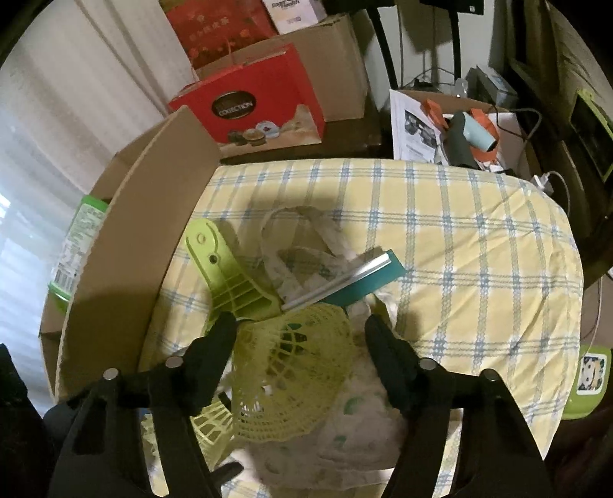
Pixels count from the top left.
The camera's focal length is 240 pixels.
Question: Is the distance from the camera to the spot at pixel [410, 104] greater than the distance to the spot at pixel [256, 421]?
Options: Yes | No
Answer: Yes

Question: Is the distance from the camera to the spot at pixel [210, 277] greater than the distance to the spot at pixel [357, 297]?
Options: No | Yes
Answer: Yes

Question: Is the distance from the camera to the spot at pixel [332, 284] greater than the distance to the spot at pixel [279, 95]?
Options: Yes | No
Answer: No

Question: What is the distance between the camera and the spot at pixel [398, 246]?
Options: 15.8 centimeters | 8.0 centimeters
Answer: 15.8 centimeters

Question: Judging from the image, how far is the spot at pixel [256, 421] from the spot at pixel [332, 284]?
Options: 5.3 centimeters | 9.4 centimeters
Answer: 9.4 centimeters

